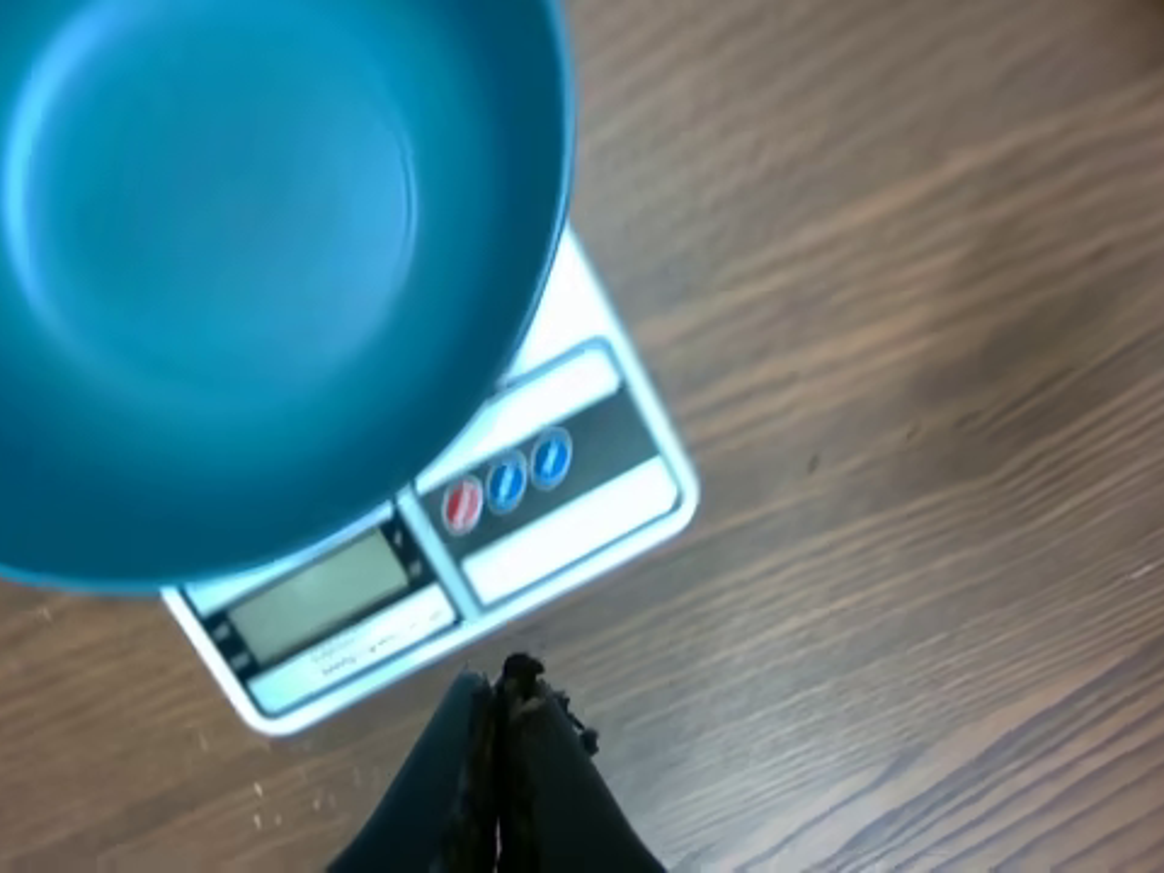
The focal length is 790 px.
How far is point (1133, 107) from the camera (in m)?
0.234
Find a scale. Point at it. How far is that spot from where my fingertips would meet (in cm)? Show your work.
Where the fingertips would meet: pixel (501, 717), depth ≈ 9.5 cm
Scale: pixel (558, 488), depth ≈ 22.6 cm
Ahead = object depth - fingertip depth = 22.6 - 9.5 = 13.1 cm
Right of the fingertips ≈ 1.5 cm
Down from the fingertips ≈ -1.9 cm
Straight-line distance = √(ahead² + right² + down²) = √(13.1² + 1.5² + (-1.9)²) = 13.3 cm
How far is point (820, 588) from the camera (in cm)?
24.5
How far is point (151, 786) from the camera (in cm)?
25.2
